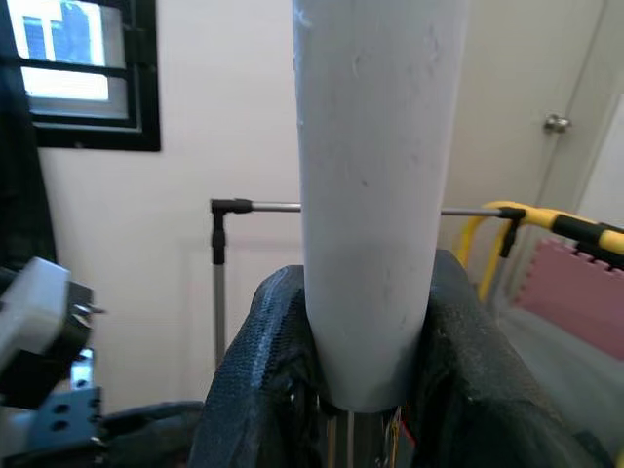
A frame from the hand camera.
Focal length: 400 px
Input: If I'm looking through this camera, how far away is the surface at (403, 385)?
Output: Maybe 2.8 inches.
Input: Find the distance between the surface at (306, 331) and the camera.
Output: Estimated at 2.7 inches.
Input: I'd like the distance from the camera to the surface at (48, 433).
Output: Approximately 6.1 inches.
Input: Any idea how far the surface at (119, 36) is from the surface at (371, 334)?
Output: Roughly 32.3 inches in a straight line.
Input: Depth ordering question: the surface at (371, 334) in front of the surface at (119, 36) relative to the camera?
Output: yes
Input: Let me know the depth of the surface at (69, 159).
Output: I'd estimate 28.7 inches.
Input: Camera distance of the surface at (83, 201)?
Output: The depth is 29.6 inches.
